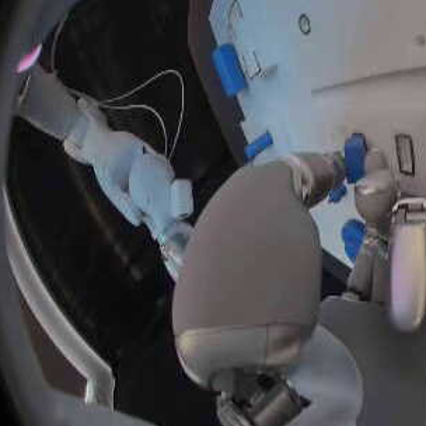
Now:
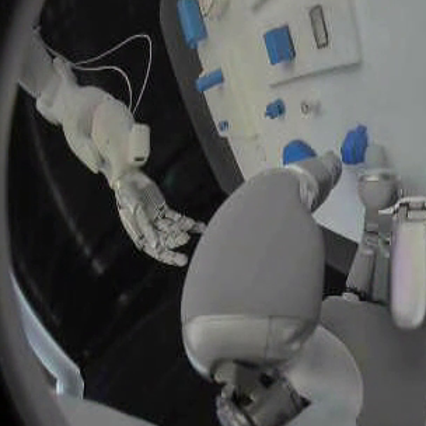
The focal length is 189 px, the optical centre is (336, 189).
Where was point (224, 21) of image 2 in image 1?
[272, 84]
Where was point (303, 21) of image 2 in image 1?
[385, 140]
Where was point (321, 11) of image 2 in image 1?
[410, 141]
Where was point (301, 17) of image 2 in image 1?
[383, 135]
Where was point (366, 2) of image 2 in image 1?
out of view
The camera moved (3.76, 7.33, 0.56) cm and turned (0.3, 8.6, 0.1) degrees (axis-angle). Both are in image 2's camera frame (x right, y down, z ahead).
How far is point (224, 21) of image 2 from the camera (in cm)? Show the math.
Same point in image 1: (272, 84)
Lens distortion: too large to triangulate
Depth ≈ 17.3 cm
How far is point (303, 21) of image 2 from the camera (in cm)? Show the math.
Same point in image 1: (385, 140)
Lens distortion: too large to triangulate
Depth ≈ 11.7 cm
